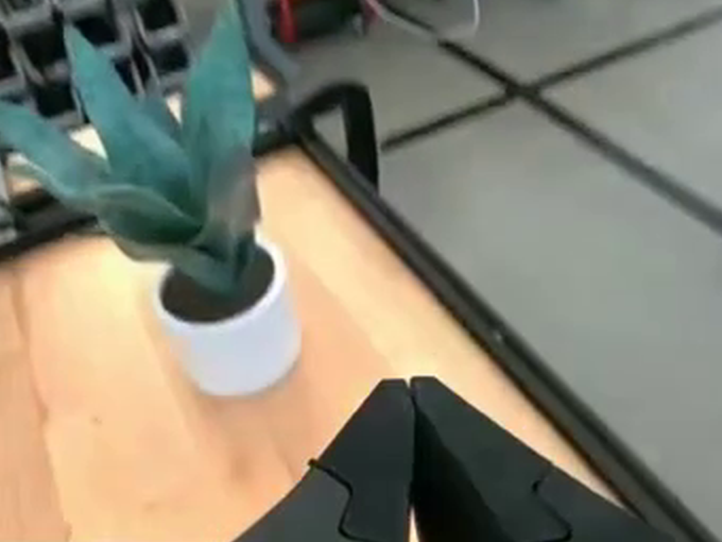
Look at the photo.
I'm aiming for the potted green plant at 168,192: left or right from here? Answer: Left.
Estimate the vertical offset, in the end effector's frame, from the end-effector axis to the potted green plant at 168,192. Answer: 3.0 cm down.
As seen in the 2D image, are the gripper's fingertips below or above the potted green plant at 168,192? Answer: Below.
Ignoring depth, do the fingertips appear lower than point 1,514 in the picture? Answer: No.
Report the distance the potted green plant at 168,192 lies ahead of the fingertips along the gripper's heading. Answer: 28.2 cm.
